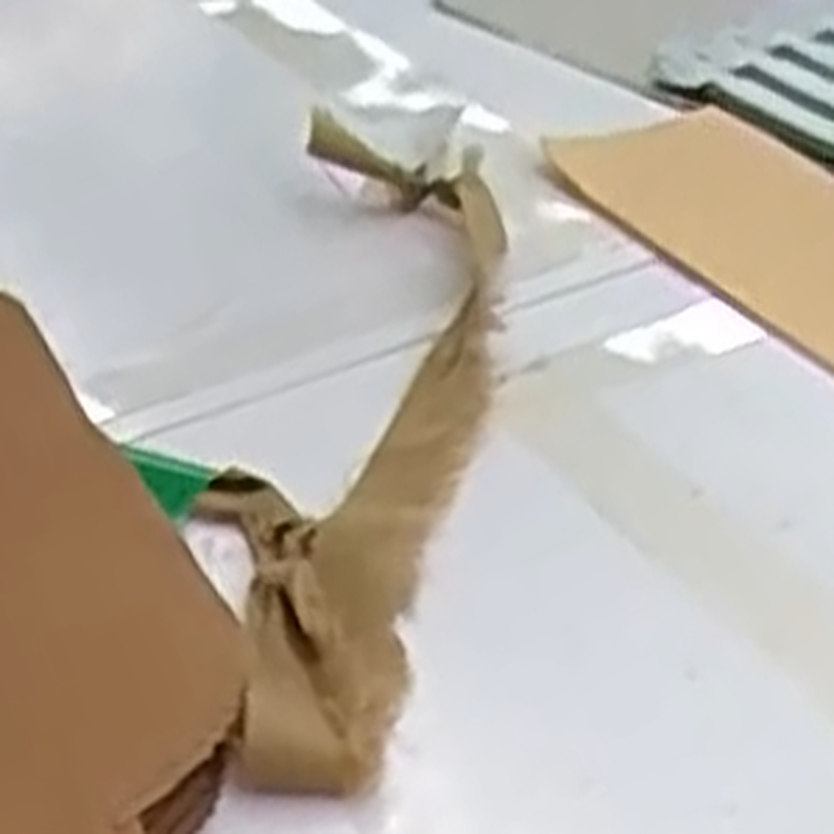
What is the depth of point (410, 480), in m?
0.66
